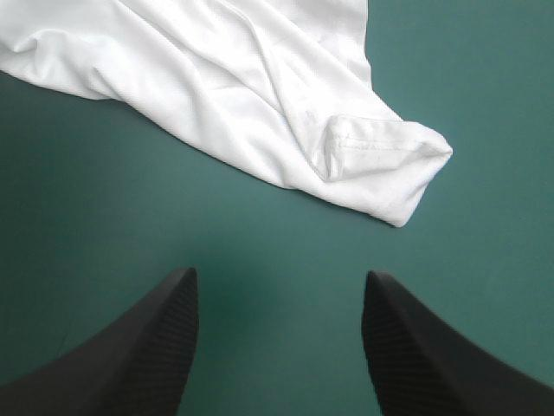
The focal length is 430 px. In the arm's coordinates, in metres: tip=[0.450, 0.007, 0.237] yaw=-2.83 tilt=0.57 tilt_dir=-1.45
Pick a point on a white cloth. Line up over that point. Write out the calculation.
White cloth: at (260, 82)
Where the gripper would land: (246, 285)
Gap right in the picture ≈ 0.005 m
Gap up in the picture ≈ 0.133 m
Picture right, in the arm's axes = (cos(yaw), sin(yaw)) = (cos(-2.83), sin(-2.83)) = (-0.952, -0.307)
Picture up, in the arm's axes = (-sin(yaw), cos(yaw)) = (0.307, -0.952)
Move = gap right × picture right + gap up × picture up = 0.005 × (-0.952, -0.307) + 0.133 × (0.307, -0.952) = (0.036, -0.128) m
Target = tip + move = (0.450, 0.007) + (0.036, -0.128) = (0.486, -0.121) m
Distance to move = √(0.036² + (-0.128)²) = 0.133 m
Lined up to begin with (within 0.02 m)? 0.133 ≥ 0.02, so no
